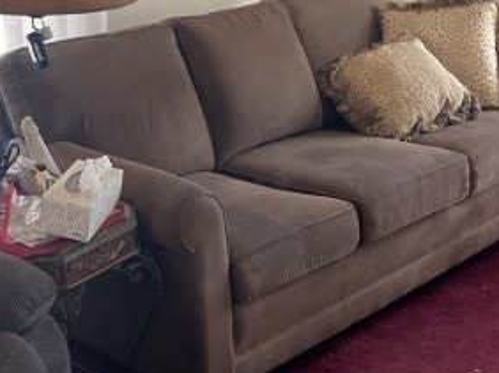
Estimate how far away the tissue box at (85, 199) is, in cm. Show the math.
Opposite edges: (117, 167), (49, 235)
Real span: about 22.4 cm
Apparent span = sqrt((117 - 49)^2 + (235 - 167)^2) = 96 px
Focal length: about 1000 px
Distance = focal length * real span / apparent span = 1000 * 22.4 / 96 = 233.3 cm
